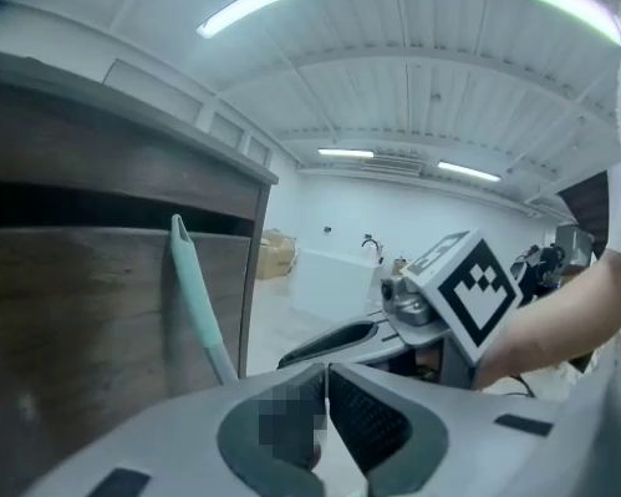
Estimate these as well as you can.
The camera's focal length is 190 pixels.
The distance from the camera to pixel x=417, y=184 comes out to 4.13 m.
The picture puts pixel x=487, y=163 at a depth of 2.60 m.
Pixel x=284, y=130 lies at roughly 3.88 m from the camera.
Of pixel x=270, y=213 and pixel x=259, y=121, the camera is farther from pixel x=270, y=213.
Seen from the camera, pixel x=439, y=113 lies at a depth of 2.14 m.
From where the picture was taken, pixel x=403, y=217 is about 4.26 m away.
